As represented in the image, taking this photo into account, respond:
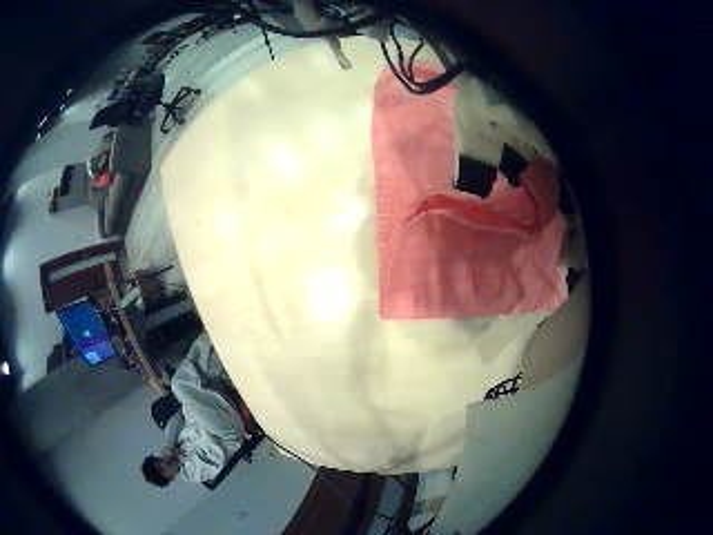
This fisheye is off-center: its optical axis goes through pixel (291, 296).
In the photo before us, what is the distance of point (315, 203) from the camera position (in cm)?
13.9

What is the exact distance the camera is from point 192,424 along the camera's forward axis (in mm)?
750

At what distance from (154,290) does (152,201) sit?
1.182 metres

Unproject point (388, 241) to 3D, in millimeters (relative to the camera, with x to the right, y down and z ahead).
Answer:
(73, -41, 110)

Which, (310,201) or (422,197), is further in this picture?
(310,201)

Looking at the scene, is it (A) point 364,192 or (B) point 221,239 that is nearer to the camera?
(A) point 364,192

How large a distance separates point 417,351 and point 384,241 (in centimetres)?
11.3

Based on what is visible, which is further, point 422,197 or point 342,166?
point 342,166

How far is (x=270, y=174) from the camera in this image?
146 mm

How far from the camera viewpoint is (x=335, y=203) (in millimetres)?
131

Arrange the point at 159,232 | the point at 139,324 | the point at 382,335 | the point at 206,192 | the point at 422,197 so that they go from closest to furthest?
the point at 422,197 → the point at 382,335 → the point at 206,192 → the point at 139,324 → the point at 159,232

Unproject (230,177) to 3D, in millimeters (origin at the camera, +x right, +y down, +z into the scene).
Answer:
(-73, -144, 167)

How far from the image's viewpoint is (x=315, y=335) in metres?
0.184

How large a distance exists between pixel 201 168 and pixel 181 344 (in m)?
1.985

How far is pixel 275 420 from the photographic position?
0.971 feet

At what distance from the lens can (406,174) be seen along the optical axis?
85mm

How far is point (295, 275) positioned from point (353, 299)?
0.063 meters

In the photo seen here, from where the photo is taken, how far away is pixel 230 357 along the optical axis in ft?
0.923

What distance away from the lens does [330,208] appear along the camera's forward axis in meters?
0.134

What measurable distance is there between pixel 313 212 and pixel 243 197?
86 millimetres

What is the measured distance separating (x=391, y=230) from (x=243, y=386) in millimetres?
341

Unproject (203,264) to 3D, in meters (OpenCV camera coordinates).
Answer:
(-0.133, -0.050, 0.234)

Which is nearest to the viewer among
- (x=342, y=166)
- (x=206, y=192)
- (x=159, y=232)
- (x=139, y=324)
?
(x=342, y=166)
